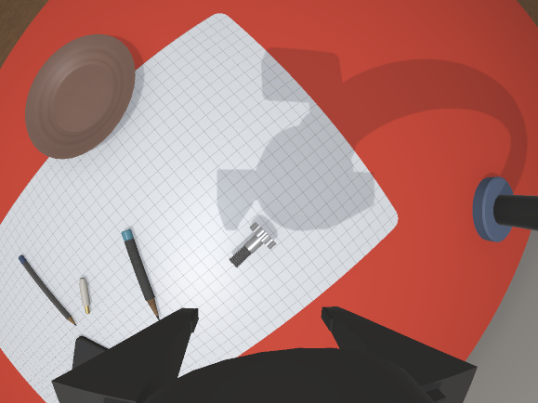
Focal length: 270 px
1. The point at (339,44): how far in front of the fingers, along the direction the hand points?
0.124 meters.
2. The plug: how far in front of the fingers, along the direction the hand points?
0.108 meters.
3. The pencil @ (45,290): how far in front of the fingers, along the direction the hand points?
0.109 meters.
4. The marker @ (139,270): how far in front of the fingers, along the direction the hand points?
0.108 meters.
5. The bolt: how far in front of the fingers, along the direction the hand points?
0.101 meters.
